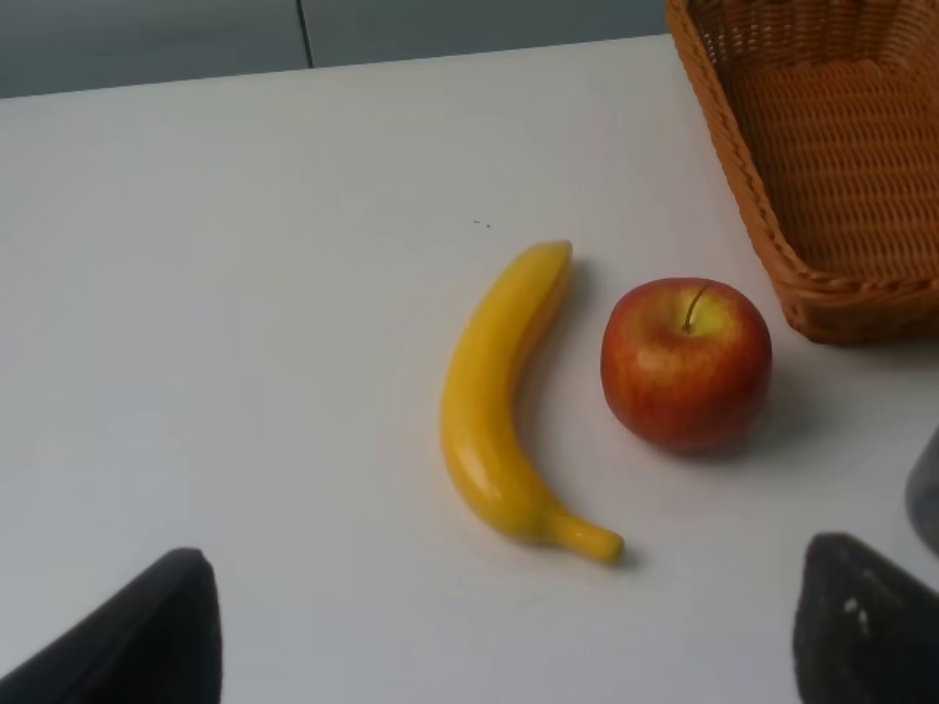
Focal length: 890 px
Input: Which way, left or right in the image, would the banana be shoved if the apple were pushed straight into it?
Output: left
Input: A crop window is centered on the banana. To re-center it on the apple, which way should it slide, left or right?
Output: right
